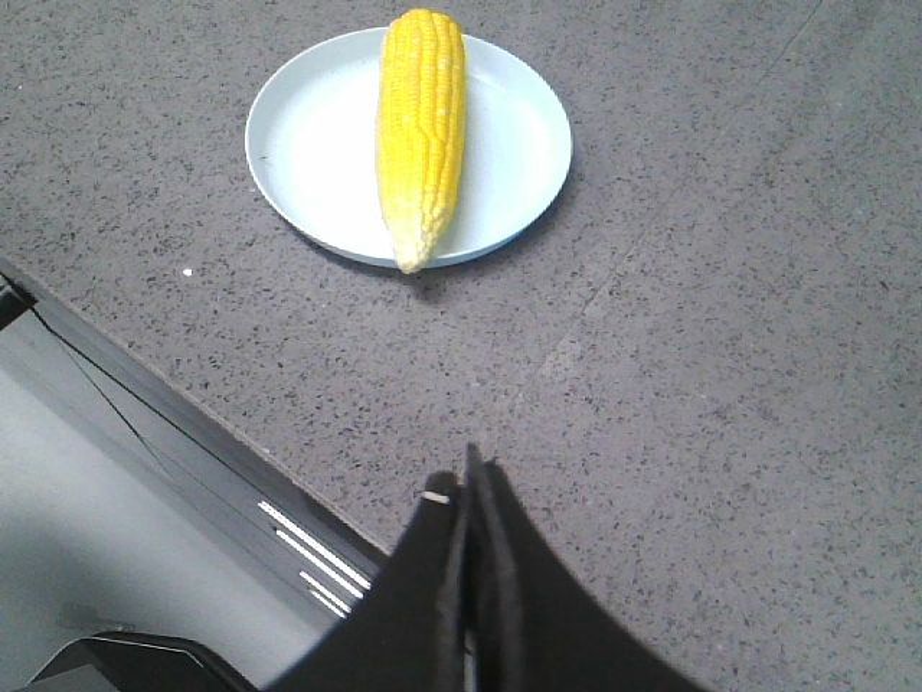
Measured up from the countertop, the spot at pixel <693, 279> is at 0 inches.
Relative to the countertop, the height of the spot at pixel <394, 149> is 2 inches.
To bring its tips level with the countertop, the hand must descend 8 inches.
